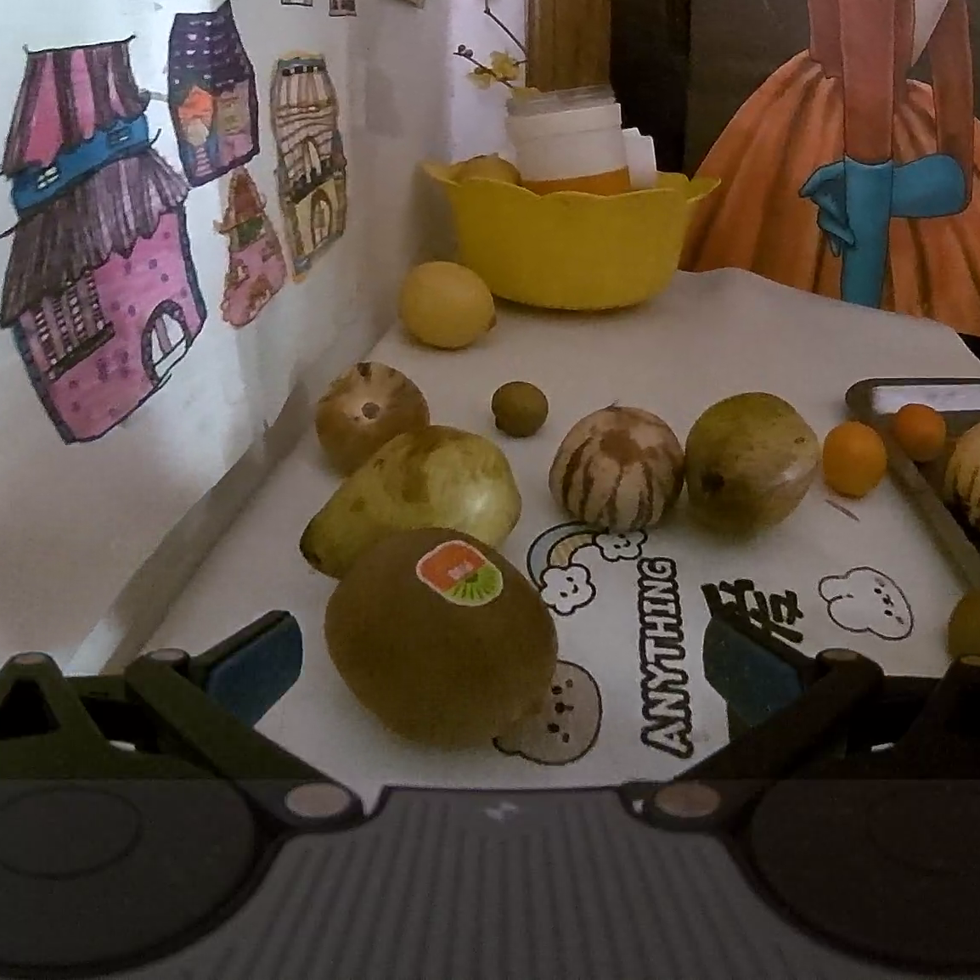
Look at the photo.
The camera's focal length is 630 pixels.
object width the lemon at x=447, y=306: 58 mm
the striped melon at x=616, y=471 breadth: 49 mm
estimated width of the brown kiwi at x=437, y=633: 55 mm
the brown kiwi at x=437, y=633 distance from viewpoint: 147 mm
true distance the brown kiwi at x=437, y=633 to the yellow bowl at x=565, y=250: 310 mm
